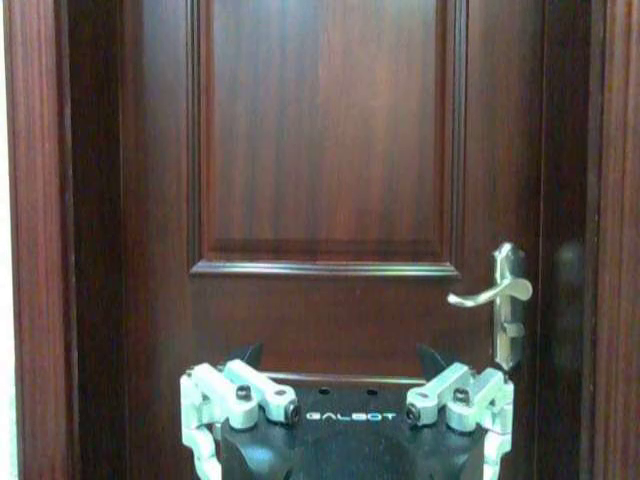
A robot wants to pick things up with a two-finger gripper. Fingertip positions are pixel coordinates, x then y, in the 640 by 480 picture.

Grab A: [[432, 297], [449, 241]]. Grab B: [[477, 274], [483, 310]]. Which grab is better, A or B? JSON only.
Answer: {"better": "B", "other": "slips"}

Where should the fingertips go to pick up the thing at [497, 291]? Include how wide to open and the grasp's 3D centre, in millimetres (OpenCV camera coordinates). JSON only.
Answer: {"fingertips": [[481, 275], [483, 306]], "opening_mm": 35, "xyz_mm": [235, 54, 481]}

